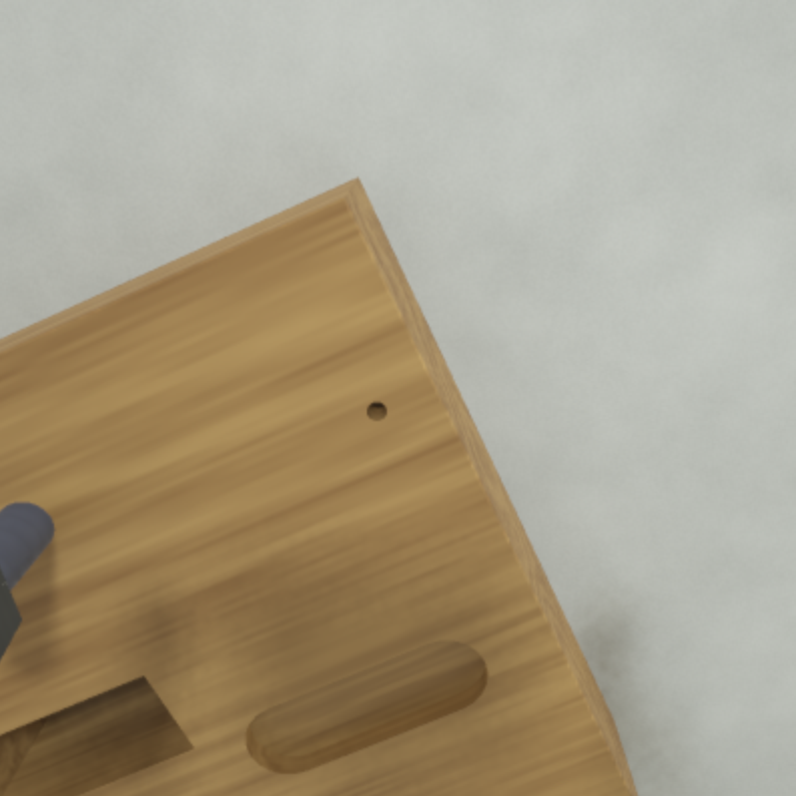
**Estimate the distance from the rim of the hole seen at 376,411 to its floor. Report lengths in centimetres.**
0.8 cm.

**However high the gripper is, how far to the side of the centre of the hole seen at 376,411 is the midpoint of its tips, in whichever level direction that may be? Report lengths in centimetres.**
1.5 cm.

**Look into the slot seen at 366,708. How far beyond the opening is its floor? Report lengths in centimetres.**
0.6 cm.

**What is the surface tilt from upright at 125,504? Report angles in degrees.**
90°.

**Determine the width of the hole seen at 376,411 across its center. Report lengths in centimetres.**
0.4 cm.

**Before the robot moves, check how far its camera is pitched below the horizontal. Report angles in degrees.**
68°.

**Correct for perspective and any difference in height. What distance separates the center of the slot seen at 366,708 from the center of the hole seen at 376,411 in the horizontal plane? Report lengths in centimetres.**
7.8 cm.

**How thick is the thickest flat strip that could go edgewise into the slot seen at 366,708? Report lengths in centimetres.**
2.1 cm.

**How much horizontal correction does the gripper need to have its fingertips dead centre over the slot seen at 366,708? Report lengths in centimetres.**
9.0 cm.

